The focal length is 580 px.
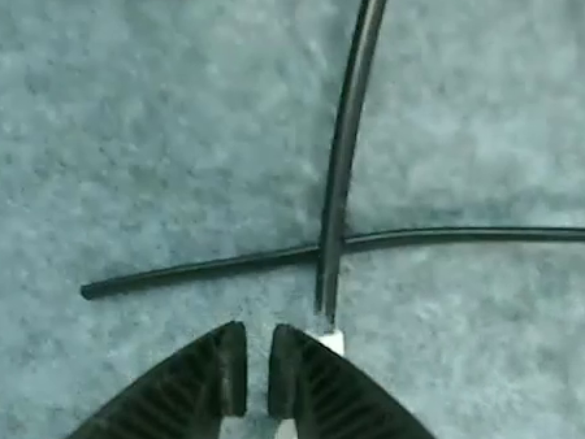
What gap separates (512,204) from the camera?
0.426ft

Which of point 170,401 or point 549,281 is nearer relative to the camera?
point 170,401

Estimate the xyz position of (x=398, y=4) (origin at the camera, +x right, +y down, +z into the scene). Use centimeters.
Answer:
(2.3, -4.7, 12.9)

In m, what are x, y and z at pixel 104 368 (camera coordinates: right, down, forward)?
(-0.048, 0.038, 0.150)

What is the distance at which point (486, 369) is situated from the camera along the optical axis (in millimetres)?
135

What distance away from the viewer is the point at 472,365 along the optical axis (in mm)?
135

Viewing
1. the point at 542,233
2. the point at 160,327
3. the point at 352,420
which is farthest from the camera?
the point at 160,327

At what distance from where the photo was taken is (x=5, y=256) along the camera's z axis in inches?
5.90

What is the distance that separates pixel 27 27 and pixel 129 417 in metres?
0.099

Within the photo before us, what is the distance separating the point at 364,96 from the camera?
13.1 cm

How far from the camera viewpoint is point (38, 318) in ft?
0.495

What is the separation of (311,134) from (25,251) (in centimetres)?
7.8

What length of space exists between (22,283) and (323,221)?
7.9 centimetres

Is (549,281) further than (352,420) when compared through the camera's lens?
Yes

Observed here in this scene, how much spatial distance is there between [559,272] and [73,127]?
0.118 metres

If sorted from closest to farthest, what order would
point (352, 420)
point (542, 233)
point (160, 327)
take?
point (352, 420), point (542, 233), point (160, 327)

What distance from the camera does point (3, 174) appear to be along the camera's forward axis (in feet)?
0.483

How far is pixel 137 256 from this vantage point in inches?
5.70

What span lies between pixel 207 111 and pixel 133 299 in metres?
0.050

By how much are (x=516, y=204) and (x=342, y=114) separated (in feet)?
0.142

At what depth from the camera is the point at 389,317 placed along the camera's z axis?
137mm

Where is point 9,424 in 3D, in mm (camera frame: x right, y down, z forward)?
(-76, 55, 156)
